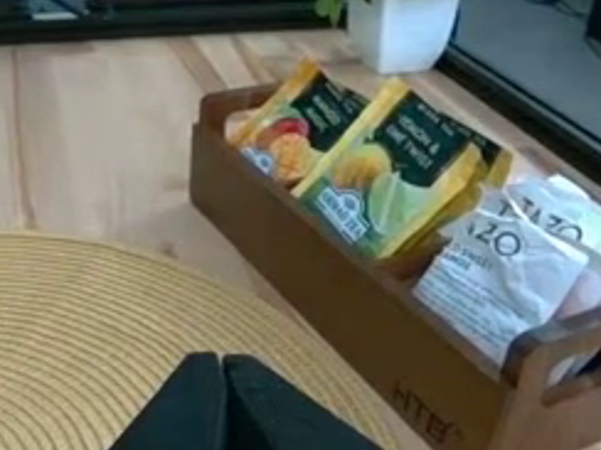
* **depth at the point at column 232, row 347:** 353 mm
* **camera range to the point at column 43, row 333:** 346 mm
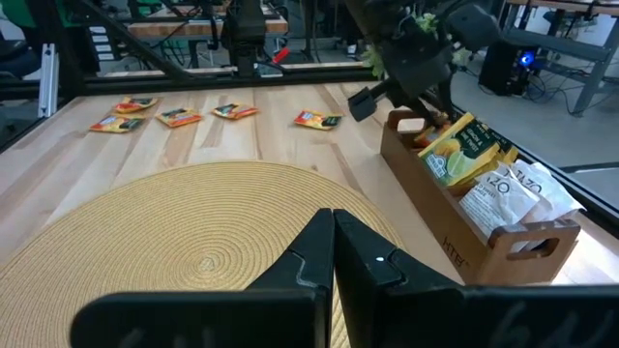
* **depth at the point at column 66, row 298:** 264 mm
* **camera range to the point at column 520, row 269:** 253 mm
